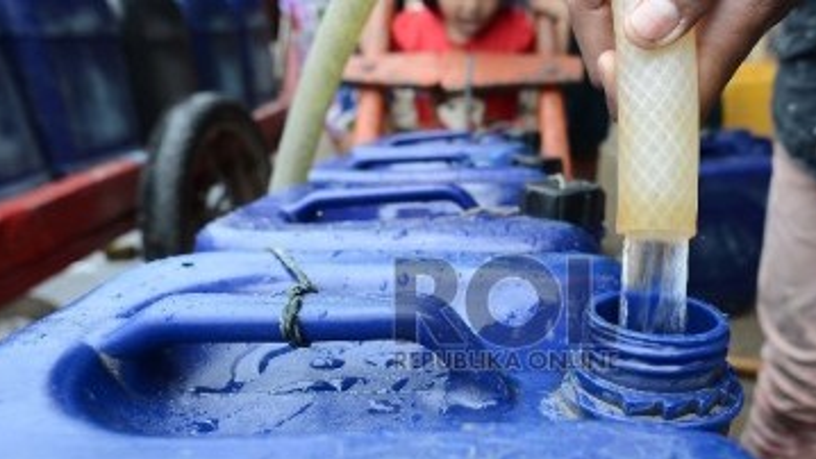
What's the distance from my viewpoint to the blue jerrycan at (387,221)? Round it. about 23 in
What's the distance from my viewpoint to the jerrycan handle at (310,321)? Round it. about 15 in
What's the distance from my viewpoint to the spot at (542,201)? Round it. about 22 in
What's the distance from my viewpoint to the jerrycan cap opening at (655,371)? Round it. about 14 in
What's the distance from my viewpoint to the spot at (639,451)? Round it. about 13 in
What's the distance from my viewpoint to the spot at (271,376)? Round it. about 17 in
